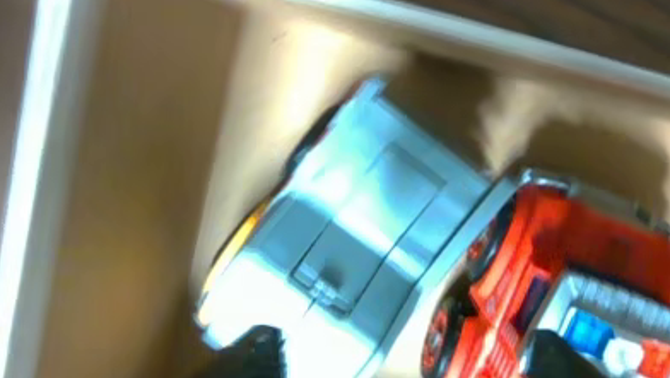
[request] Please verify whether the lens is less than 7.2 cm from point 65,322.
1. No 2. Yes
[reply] 1. No
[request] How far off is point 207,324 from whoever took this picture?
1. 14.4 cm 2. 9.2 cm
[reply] 1. 14.4 cm
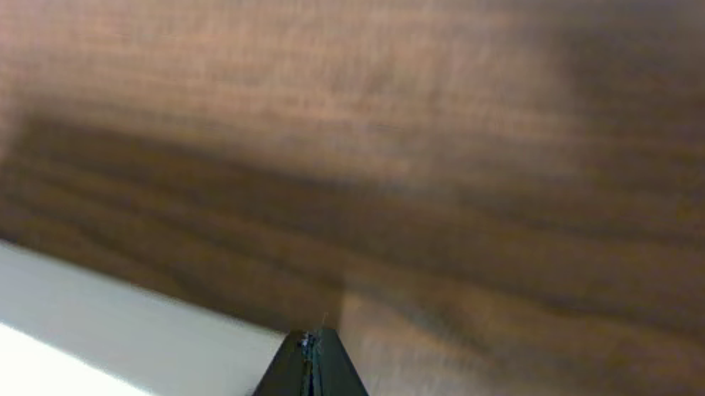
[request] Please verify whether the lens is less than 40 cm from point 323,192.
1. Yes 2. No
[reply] 1. Yes
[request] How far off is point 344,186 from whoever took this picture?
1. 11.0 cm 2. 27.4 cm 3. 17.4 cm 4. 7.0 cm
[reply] 3. 17.4 cm
